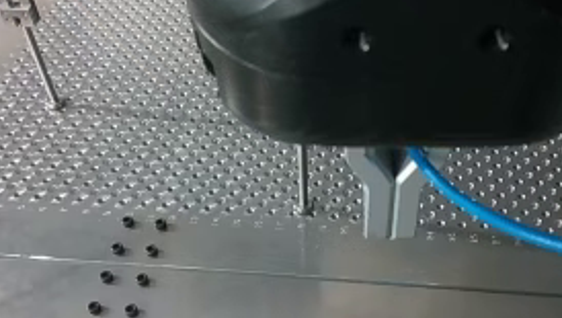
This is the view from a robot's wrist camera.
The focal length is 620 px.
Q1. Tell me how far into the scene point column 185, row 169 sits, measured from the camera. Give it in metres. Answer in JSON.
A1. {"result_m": 0.634}

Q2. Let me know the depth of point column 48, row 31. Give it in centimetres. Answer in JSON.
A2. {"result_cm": 80.5}

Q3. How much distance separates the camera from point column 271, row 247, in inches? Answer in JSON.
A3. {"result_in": 22.1}

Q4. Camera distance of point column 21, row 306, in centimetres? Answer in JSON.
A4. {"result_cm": 53.0}

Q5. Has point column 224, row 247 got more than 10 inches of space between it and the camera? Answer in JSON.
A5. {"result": true}

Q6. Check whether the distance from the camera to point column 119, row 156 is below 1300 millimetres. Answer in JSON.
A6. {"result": true}

